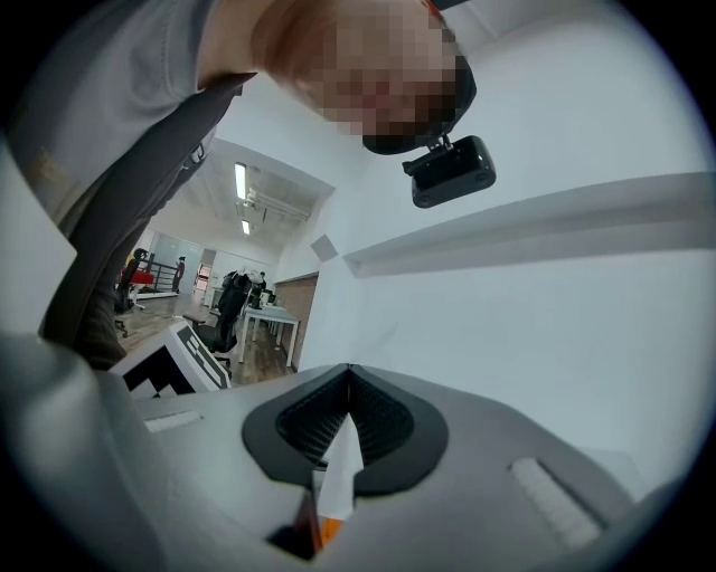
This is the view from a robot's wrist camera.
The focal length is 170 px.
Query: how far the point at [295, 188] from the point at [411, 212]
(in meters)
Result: 3.21 m
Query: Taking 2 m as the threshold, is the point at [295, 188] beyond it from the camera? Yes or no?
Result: Yes
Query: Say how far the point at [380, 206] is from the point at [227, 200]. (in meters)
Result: 5.41 m
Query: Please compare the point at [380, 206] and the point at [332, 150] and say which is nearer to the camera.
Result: The point at [380, 206]
